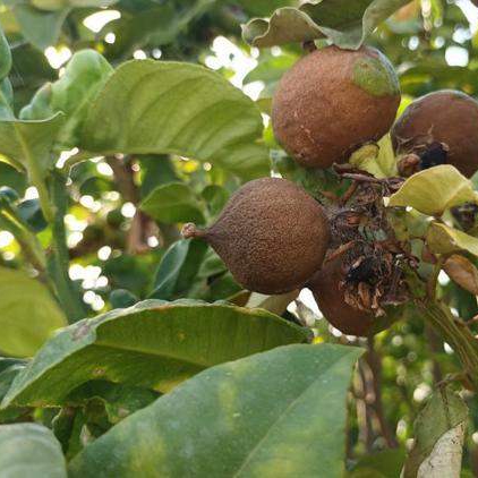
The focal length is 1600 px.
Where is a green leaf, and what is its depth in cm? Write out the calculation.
Position in the image: (148, 347)
Endpoints: (15, 381), (305, 331)
Size in the image = √((305 − 15)² + (381 − 331)²) = 294 px
Physical size ≈ 10.4 cm
Distance = focal length × physical size / size in the image = 1600 × 10.4 / 294 = 56.6 cm
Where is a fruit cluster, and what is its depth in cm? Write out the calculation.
Position in the image: (356, 219)
Endpoints: (283, 291), (397, 76)
Size in the image = √((397 − 283)² + (291 − 76)²) = 243 px
Physical size ≈ 8.7 cm
Distance = focal length × physical size / size in the image = 1600 × 8.7 / 243 = 57.3 cm
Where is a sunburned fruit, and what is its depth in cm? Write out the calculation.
Position in the image: (269, 236)
Endpoints: (186, 227), (327, 242)
Size in the image = √((327 − 186)² + (242 − 227)²) = 142 px
Physical size ≈ 4.9 cm
Distance = focal length × physical size / size in the image = 1600 × 4.9 / 142 = 55.2 cm
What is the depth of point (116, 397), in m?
0.58
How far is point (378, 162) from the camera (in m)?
0.59
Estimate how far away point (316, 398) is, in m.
0.48
